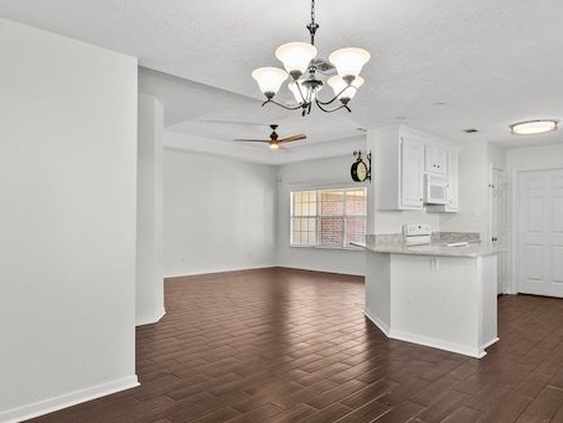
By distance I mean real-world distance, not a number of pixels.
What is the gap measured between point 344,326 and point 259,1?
3.56m

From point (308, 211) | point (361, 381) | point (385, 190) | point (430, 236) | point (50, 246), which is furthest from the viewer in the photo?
point (308, 211)

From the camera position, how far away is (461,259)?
12.9 ft

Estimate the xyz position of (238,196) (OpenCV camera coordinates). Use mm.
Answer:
(-1026, -342, 9555)

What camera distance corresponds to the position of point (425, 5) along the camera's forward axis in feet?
7.92

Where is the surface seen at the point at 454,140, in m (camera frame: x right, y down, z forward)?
(2.67, -1.09, 6.51)

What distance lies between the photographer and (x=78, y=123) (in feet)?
9.11

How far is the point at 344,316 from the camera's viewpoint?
5.18 m

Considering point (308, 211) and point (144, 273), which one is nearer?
point (144, 273)

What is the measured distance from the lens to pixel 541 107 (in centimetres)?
459

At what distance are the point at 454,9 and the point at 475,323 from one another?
106 inches

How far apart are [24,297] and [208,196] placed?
6.45 meters

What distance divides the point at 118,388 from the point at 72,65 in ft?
7.61

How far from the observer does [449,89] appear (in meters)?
3.99

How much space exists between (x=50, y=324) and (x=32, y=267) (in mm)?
400

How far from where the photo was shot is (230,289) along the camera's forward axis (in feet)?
23.1

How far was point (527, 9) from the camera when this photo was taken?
2.48 meters

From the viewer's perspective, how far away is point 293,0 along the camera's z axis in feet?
7.61

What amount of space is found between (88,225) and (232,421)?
164cm

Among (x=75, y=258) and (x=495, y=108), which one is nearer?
(x=75, y=258)

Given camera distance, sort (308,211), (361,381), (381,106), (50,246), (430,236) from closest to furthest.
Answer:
(50,246) < (361,381) < (381,106) < (430,236) < (308,211)

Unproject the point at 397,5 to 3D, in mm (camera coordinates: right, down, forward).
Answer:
(658, -1176, 2407)
